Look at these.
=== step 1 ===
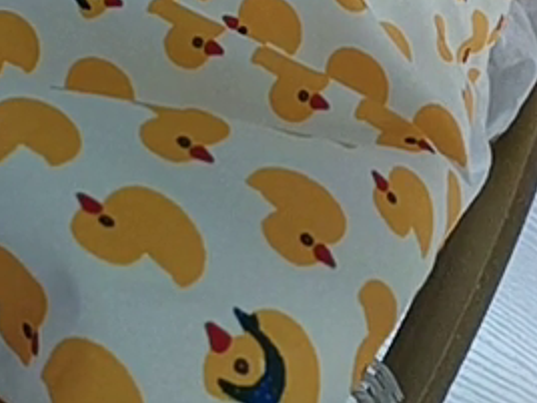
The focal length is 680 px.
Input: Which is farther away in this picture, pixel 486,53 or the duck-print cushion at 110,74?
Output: Pixel 486,53 sits farther back.
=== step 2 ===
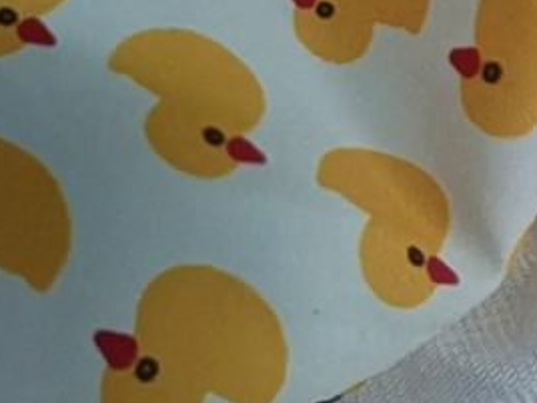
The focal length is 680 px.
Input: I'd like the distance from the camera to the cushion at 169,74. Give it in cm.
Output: The depth is 6.3cm.
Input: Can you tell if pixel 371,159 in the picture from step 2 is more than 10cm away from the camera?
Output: no
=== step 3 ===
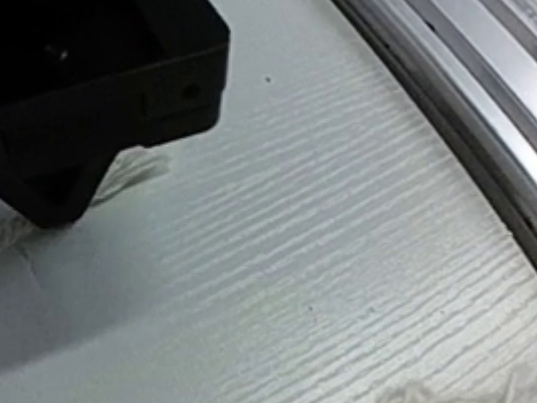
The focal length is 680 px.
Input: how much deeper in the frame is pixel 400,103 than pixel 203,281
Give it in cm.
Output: Pixel 400,103 is farther by 3.9cm.
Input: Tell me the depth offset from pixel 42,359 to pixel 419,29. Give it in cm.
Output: 6.0cm.
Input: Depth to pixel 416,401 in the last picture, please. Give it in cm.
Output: It's roughly 19.8cm from the lens.
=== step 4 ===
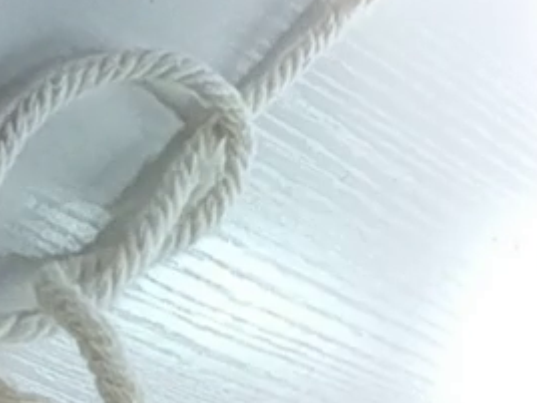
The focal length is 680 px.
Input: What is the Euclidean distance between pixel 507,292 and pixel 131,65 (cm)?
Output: My estimate is 13.3cm.
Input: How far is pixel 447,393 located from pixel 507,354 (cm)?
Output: 2.8cm or so.
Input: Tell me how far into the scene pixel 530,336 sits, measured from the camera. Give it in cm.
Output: It's about 20.6cm away.
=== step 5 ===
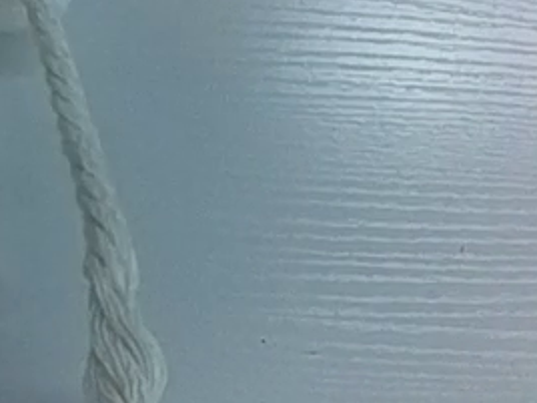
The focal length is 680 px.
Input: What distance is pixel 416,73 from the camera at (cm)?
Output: Its depth is about 23.3cm.
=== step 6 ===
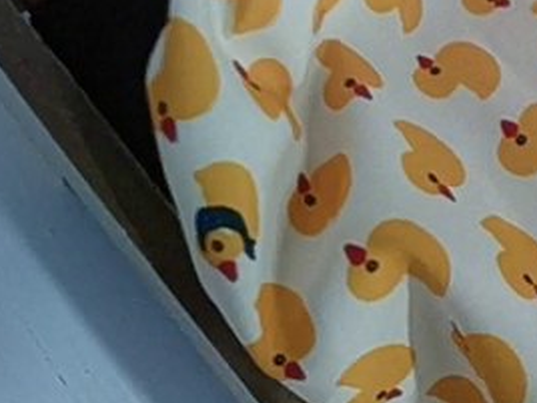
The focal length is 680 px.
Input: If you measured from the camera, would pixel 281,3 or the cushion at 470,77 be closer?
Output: Going with pixel 281,3.
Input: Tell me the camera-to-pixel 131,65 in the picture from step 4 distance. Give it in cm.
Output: Depth: 13.4cm.
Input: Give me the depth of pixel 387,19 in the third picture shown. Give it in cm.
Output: Roughly 25.7cm.
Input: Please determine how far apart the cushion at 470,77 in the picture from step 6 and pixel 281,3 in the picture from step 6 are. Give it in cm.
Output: That's roughly 4.1cm.
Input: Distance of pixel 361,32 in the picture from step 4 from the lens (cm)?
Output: About 17.3cm from the camera.
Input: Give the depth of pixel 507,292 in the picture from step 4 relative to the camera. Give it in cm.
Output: I'd estimate 20.0cm.
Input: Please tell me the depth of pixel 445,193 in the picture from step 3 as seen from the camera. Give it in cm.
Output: About 23.2cm.
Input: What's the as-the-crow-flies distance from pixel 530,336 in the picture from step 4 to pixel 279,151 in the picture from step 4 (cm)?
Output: Approximately 10.9cm.
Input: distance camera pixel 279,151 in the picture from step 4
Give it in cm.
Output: Pixel 279,151 in the picture from step 4 sits about 15.8cm away.
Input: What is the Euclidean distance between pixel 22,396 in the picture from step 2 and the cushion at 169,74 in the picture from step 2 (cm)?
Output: That's roughly 3.2cm.
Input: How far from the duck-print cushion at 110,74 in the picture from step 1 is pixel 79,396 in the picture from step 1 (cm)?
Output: Just about 7.6cm.
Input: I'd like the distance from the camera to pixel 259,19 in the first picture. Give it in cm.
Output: Its depth is about 14.9cm.
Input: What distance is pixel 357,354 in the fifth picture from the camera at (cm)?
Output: 24.2cm or so.
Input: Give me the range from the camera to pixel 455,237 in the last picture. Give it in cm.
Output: Around 10.1cm.
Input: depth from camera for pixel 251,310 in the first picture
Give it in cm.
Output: Depth: 10.2cm.
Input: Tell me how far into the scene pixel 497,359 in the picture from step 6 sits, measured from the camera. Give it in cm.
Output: Depth: 9.8cm.
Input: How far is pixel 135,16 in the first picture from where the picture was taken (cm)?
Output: Roughly 14.4cm from the viewpoint.
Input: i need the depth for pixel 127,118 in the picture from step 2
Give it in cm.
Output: 5.9cm, roughly.
